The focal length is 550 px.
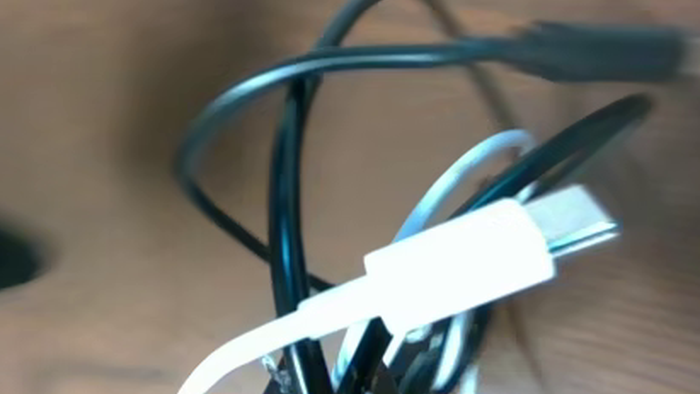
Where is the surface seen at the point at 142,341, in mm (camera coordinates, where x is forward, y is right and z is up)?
(286, -111, -77)

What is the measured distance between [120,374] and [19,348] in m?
0.085

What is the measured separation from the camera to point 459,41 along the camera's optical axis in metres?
0.261

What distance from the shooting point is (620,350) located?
0.669 feet

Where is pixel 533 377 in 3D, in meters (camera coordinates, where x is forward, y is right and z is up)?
(0.212, 0.069, -0.068)

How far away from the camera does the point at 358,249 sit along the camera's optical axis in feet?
0.832

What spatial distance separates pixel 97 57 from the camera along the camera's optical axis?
1.194 ft

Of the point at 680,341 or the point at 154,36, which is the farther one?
the point at 154,36

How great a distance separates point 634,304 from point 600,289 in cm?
1.2

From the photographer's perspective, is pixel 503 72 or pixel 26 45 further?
pixel 26 45

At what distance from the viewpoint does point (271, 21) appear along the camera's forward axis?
312mm

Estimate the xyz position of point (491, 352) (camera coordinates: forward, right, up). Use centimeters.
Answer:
(22.0, 5.5, -6.1)

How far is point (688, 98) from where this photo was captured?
0.717ft

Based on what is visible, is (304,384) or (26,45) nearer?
(304,384)

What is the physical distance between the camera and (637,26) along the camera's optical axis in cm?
23.3

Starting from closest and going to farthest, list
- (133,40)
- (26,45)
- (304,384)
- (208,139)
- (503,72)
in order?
(304,384), (503,72), (208,139), (133,40), (26,45)

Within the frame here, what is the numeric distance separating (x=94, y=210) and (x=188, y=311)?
0.325ft

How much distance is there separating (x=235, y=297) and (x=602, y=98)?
0.187m

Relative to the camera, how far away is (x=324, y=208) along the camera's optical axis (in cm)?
26.6

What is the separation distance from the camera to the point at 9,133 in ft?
1.249

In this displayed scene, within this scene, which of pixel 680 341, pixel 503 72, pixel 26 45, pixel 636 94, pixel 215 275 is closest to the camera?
pixel 680 341

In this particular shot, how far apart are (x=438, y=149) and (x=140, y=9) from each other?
0.233 m

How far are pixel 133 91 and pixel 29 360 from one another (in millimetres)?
174
